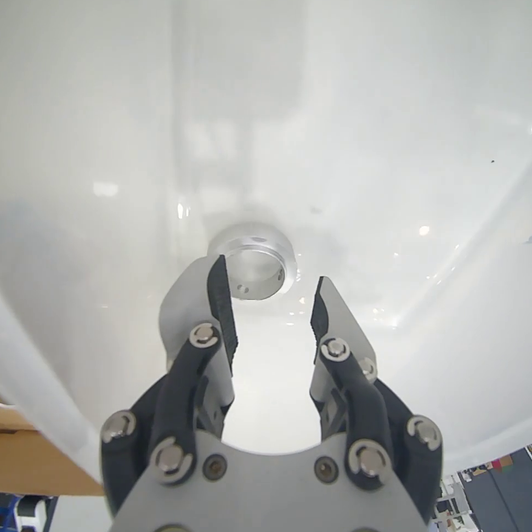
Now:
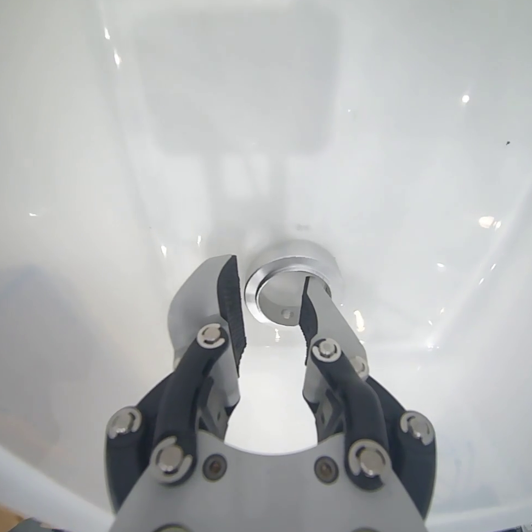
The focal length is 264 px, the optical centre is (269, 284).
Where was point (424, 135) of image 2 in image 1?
[435, 145]
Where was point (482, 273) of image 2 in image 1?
[445, 269]
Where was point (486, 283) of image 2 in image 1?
[446, 277]
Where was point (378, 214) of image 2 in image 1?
[382, 205]
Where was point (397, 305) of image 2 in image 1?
[375, 287]
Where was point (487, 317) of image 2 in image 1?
[441, 305]
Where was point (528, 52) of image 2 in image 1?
[528, 95]
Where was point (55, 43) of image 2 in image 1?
out of view
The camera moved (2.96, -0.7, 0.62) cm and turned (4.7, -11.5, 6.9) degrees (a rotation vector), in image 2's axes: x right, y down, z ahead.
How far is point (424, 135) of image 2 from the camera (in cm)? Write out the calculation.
In image 1: (435, 145)
Lens distortion: too large to triangulate
Depth by eye ≈ 9.6 cm
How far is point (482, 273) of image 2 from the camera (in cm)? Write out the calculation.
In image 1: (445, 269)
Lens distortion: too large to triangulate
Depth by eye ≈ 13.2 cm
